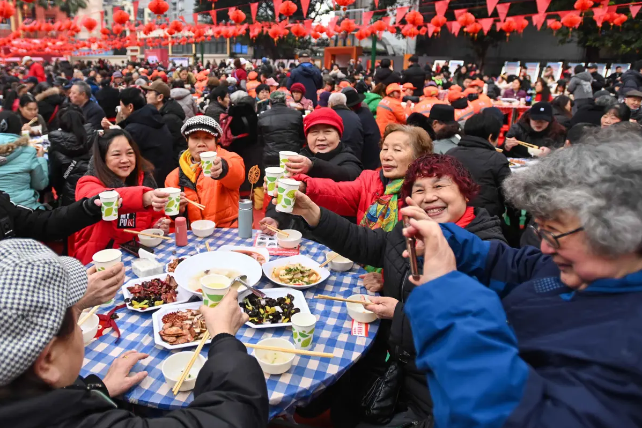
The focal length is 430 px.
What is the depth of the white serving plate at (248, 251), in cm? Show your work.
Edge pixels: (222, 245), (268, 261)
True size ≈ 35.6 cm
Size in the image = √((268 − 222)² + (261 − 245)²) = 49 px
Distance = focal length × true size ÷ size in the image = 430 × 35.6 ÷ 49 = 312.4 cm
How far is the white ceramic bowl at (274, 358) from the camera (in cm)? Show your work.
Edge pixels: (254, 354), (296, 354)
True size ≈ 19.5 cm
Size in the image = 296 − 254 = 42 px
Distance = focal length × true size ÷ size in the image = 430 × 19.5 ÷ 42 = 199.6 cm
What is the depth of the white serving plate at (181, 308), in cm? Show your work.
Edge pixels: (153, 337), (199, 337)
True size ≈ 24.6 cm
Size in the image = 199 − 153 = 46 px
Distance = focal length × true size ÷ size in the image = 430 × 24.6 ÷ 46 = 230.0 cm
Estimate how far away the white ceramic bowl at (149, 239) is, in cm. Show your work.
Edge pixels: (139, 241), (164, 241)
True size ≈ 19.6 cm
Size in the image = 164 − 139 = 25 px
Distance = focal length × true size ÷ size in the image = 430 × 19.6 ÷ 25 = 337.1 cm
